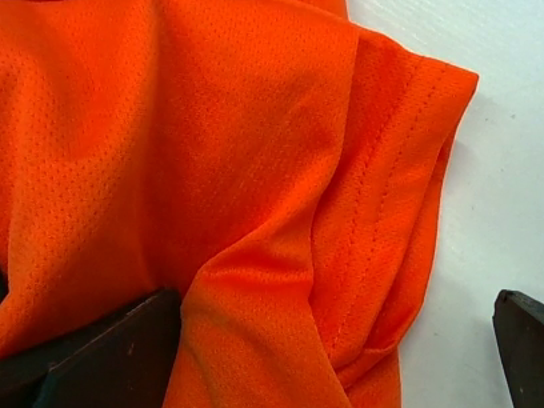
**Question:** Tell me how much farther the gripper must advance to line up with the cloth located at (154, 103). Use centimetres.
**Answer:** Around 2.1 centimetres forward.

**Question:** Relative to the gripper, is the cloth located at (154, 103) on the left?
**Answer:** yes

